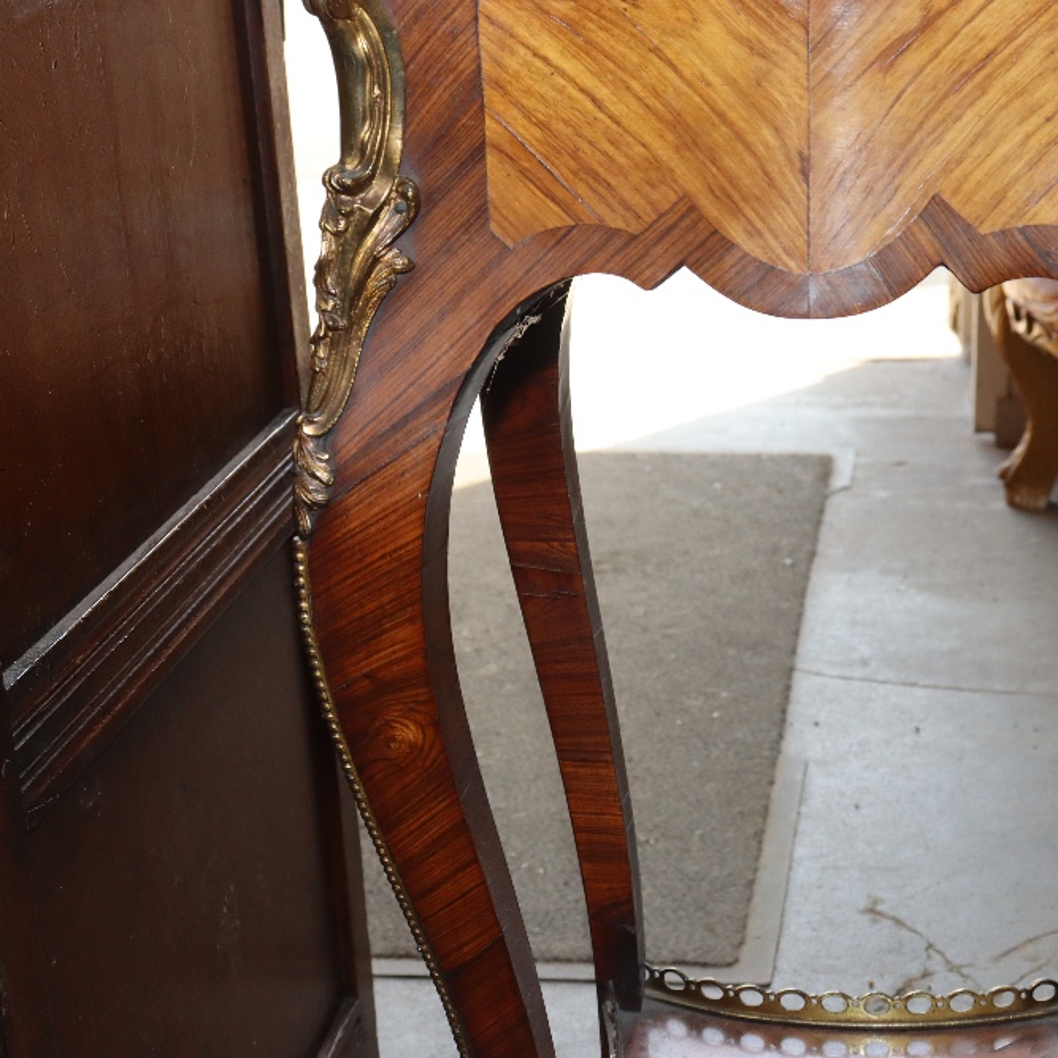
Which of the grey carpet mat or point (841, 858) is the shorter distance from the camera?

point (841, 858)

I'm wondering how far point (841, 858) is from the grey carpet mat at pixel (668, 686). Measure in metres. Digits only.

0.51

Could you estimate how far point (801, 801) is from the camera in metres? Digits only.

2.82

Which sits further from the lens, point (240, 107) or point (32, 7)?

point (240, 107)

